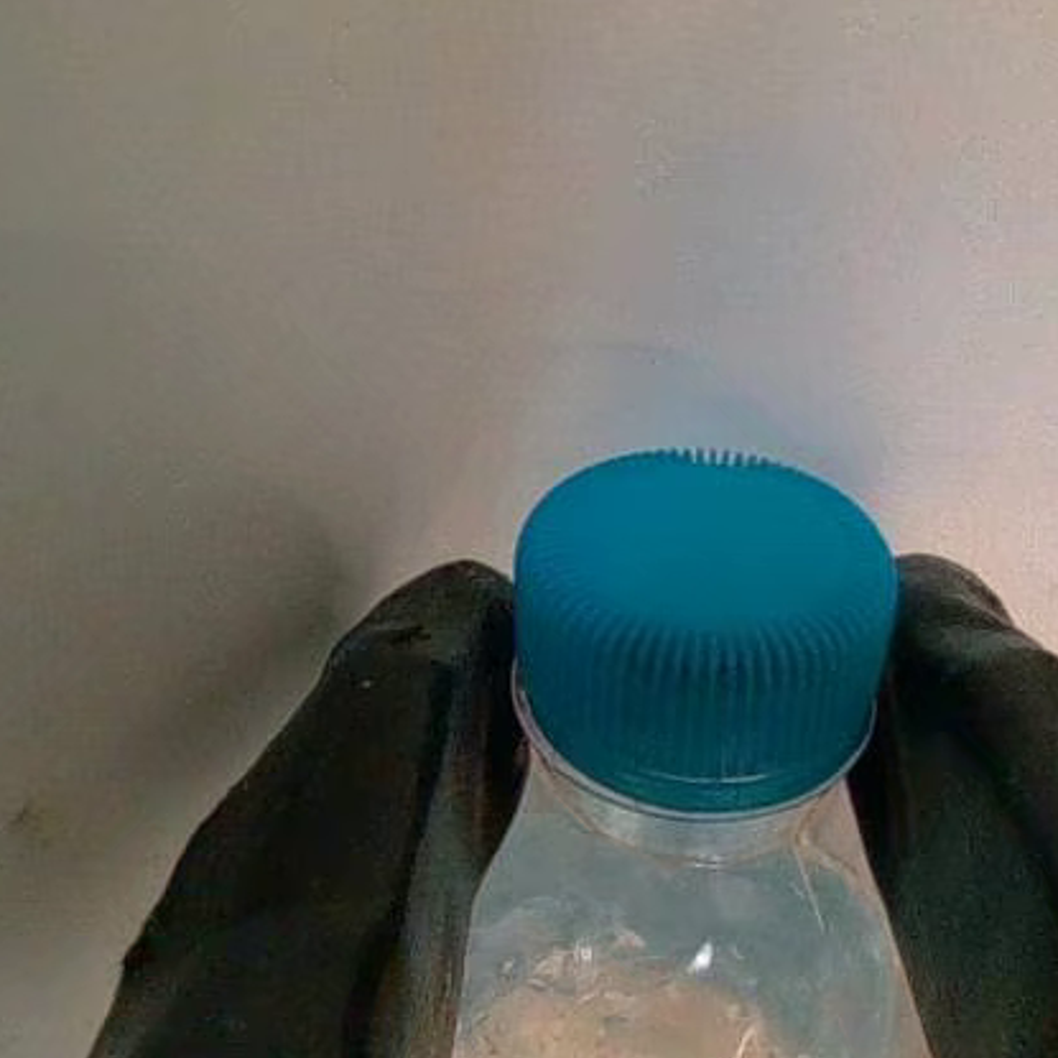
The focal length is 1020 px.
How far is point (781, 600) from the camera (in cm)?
7.7
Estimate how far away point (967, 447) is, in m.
0.10
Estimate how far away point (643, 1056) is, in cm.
10.8
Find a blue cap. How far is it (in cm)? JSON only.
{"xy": [707, 623], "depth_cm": 7.5}
